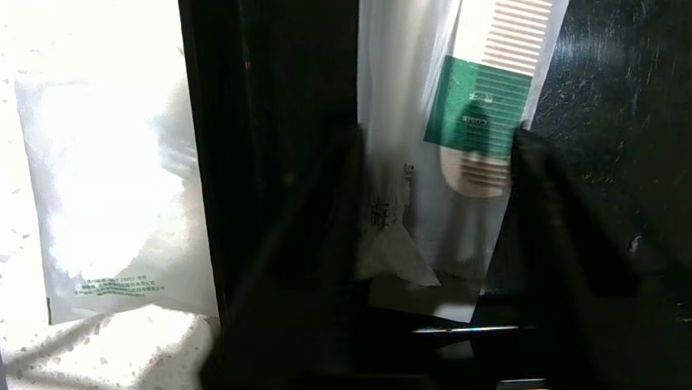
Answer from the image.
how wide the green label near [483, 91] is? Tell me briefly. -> Around 0.028 metres across.
